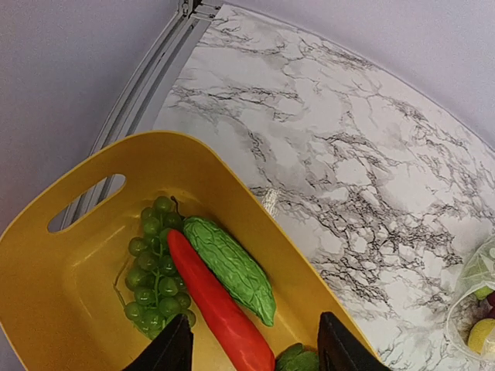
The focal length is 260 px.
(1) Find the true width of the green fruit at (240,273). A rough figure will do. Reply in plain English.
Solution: About 4 centimeters.
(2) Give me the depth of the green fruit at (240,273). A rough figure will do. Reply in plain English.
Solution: About 23 centimeters.
